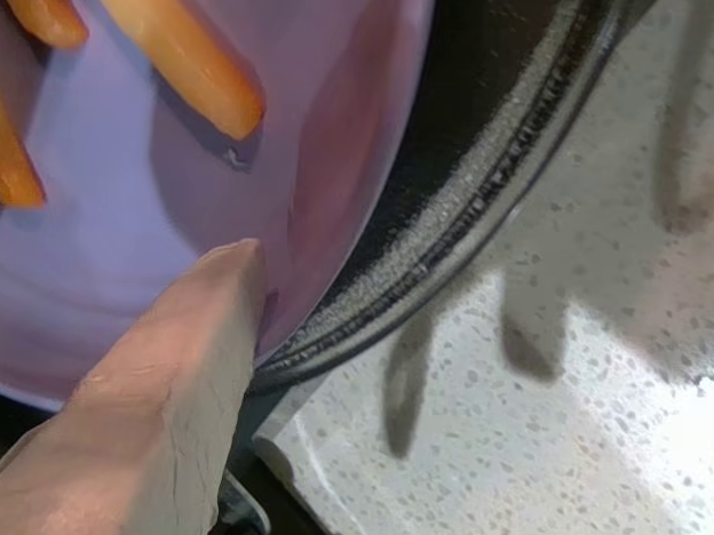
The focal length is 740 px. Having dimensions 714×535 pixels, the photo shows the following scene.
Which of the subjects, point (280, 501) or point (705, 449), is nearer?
point (705, 449)

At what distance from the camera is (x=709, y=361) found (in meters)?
0.17

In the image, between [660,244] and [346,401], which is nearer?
[660,244]

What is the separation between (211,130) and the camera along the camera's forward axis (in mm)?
171

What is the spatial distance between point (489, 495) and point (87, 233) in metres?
0.14

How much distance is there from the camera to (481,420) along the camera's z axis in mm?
219

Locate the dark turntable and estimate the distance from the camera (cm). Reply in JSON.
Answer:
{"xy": [499, 110], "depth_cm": 11.4}

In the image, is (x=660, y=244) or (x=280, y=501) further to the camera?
(x=280, y=501)

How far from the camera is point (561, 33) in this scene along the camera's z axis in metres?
0.10

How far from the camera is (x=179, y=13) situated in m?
0.15

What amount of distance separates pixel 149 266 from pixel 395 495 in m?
0.12

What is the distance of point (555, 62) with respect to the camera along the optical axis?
105 millimetres

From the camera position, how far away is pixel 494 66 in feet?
0.38

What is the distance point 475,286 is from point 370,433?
70 millimetres

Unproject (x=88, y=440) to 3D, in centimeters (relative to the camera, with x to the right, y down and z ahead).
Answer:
(-2.9, 1.9, 8.5)

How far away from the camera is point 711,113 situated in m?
0.16

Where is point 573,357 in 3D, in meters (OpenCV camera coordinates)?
(0.059, 0.024, 0.195)

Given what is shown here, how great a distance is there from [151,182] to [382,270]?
0.08m
